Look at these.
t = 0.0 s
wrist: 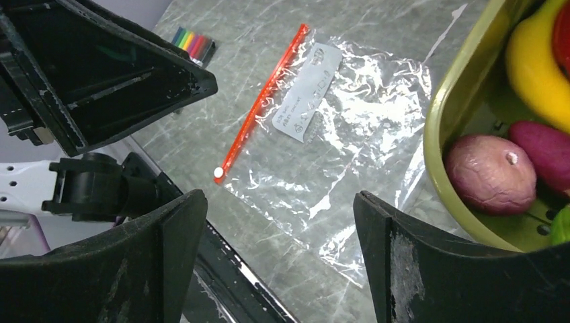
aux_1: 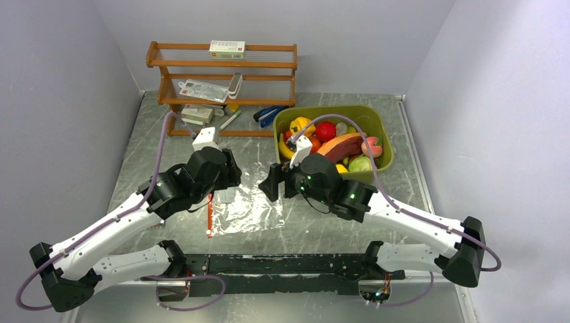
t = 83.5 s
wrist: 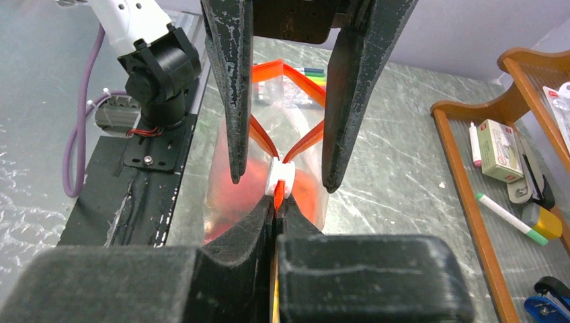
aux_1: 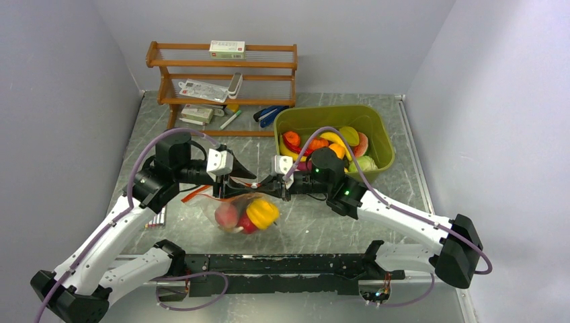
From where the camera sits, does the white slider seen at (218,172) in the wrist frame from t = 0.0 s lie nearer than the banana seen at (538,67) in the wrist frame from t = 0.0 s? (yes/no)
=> No.
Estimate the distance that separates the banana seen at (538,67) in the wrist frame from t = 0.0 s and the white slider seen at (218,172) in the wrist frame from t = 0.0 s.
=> ~38.4 centimetres
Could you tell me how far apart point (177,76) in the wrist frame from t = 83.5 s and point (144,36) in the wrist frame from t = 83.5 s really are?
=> Estimated: 5.5 centimetres.
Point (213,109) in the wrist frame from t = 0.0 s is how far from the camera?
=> 47.8 centimetres from the camera.
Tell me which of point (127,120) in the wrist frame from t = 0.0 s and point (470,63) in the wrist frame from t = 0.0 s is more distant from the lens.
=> The more distant is point (470,63) in the wrist frame from t = 0.0 s.
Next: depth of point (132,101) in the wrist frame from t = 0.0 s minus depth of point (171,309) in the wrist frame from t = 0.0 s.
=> 4.7 centimetres more distance.
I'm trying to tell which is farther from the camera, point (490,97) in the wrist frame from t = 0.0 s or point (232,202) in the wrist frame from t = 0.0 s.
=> Probably point (232,202) in the wrist frame from t = 0.0 s.
